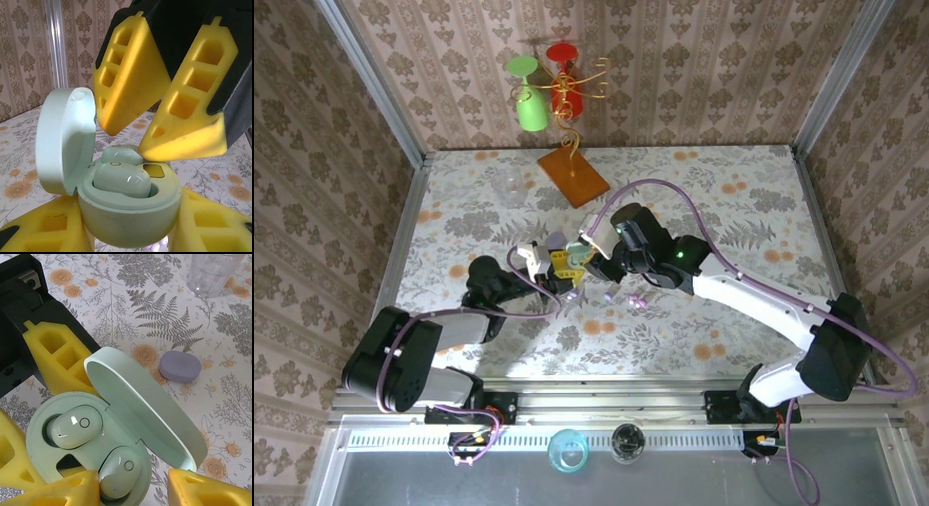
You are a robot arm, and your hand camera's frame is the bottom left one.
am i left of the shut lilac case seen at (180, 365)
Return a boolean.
true
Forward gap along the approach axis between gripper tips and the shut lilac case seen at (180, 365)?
~24.5 centimeters
